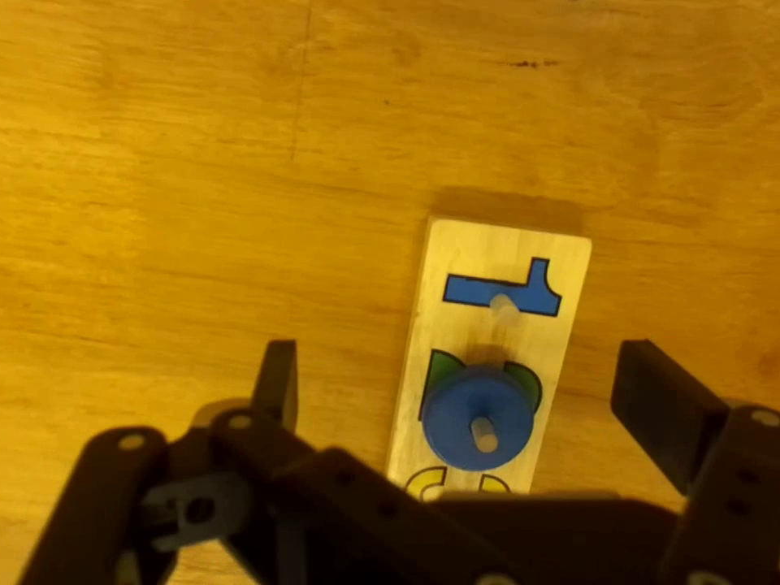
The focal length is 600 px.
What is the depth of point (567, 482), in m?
0.236
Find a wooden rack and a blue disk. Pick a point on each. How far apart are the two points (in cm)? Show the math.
Wooden rack: at (481, 244), depth ≈ 20.3 cm
Blue disk: at (454, 427), depth ≈ 21.2 cm
Gap across the image ≈ 6.5 cm
Depth gap = 21.2 - 20.3 = 0.9 cm
Total distance = sqrt(gap across the image^2 + depth gap^2) = sqrt(6.5^2 + 0.9^2) = 6.6 cm
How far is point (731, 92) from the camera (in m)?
0.192
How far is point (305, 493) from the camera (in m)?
0.087
